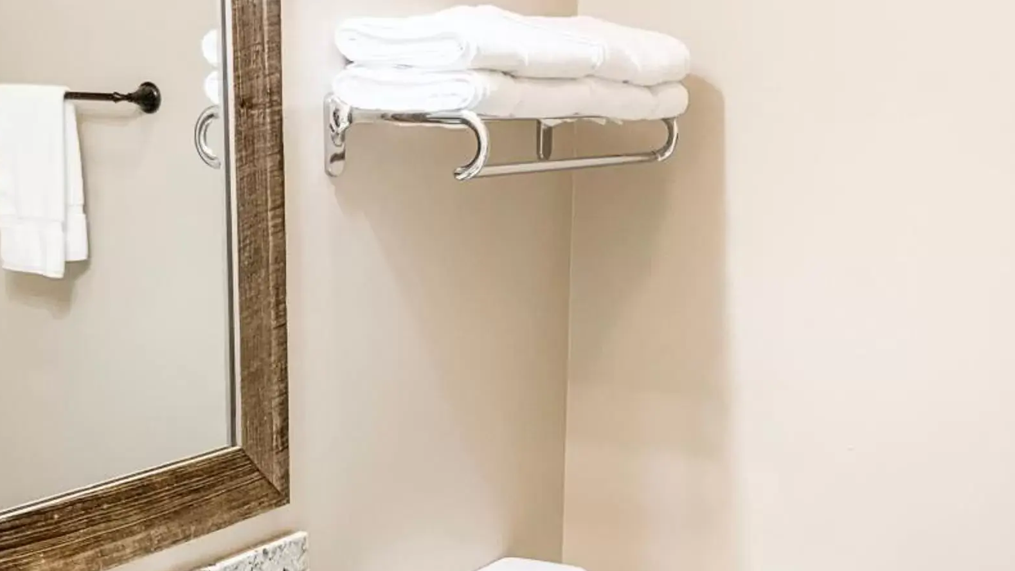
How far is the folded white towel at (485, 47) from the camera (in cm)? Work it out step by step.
Endpoints: (334, 30), (603, 49)
True size ~ 31.3 cm
Size in the image = sqrt((603 - 334)**2 + (49 - 30)**2) = 270 px
Focal length ~ 1550 px
Depth = focal length * true size / size in the image = 1550 * 31.3 / 270 = 179.7 cm
